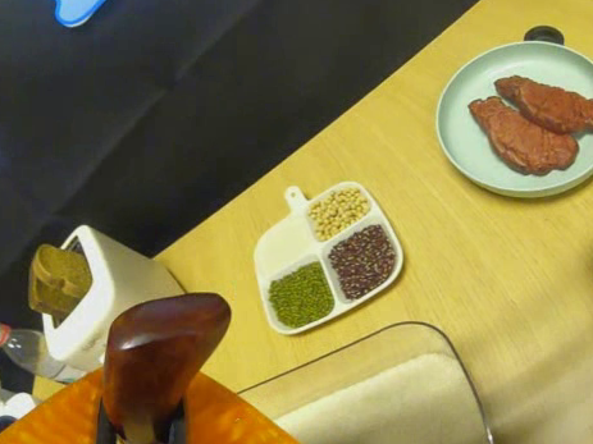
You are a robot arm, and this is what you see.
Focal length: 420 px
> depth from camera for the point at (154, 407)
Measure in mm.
Roughly 93 mm.
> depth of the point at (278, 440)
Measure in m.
0.097 m or so.
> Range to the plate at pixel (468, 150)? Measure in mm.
Estimated at 408 mm.
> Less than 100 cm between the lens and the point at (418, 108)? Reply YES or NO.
YES.
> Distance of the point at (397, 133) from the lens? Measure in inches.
The depth is 19.4 in.
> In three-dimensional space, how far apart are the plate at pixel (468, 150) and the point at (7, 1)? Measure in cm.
My estimate is 61.2 cm.
